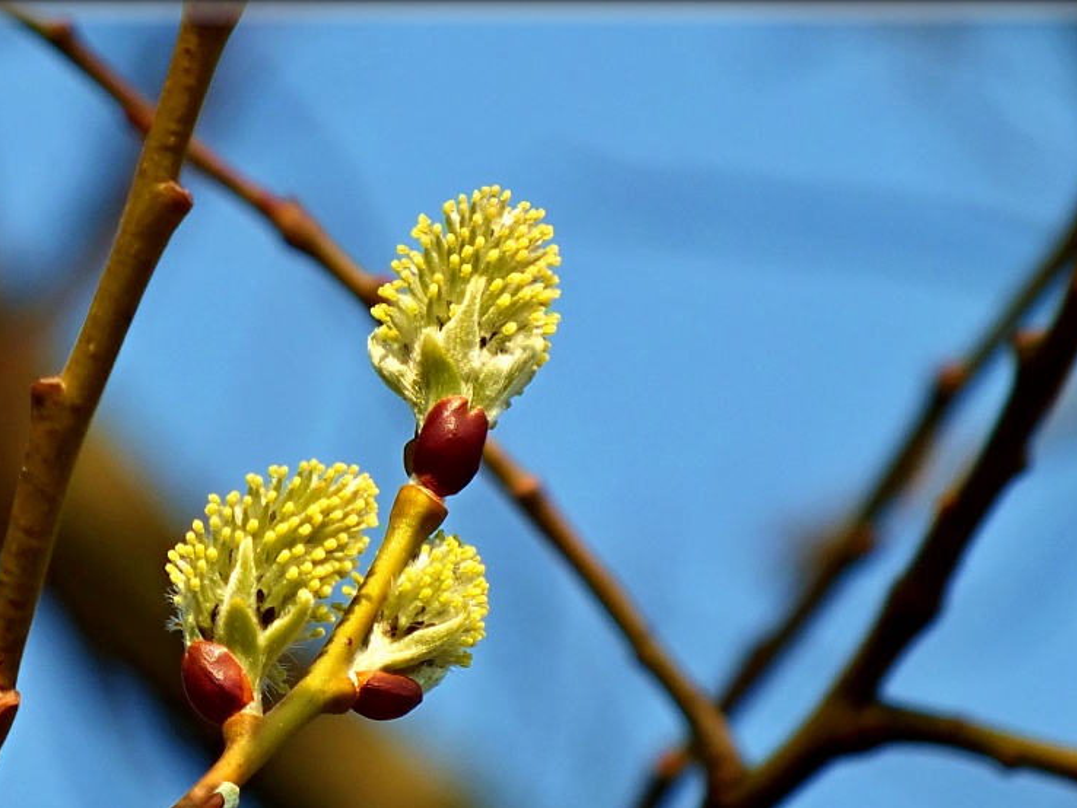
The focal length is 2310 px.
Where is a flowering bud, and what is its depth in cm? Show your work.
Pixel: (469, 307)
Endpoints: (416, 420), (521, 202)
Apparent size = sqrt((521 - 416)**2 + (420 - 202)**2) = 242 px
Physical size ~ 2.4 cm
Distance = focal length * physical size / apparent size = 2310 * 2.4 / 242 = 22.9 cm
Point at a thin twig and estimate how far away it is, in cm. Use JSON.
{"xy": [930, 562], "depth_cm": 28.6}
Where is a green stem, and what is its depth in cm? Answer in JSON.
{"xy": [221, 773], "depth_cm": 20.3}
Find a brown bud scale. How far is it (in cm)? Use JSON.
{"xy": [448, 447], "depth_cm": 21.8}
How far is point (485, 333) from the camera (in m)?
0.224
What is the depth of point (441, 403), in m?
0.221
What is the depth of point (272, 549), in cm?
22.0
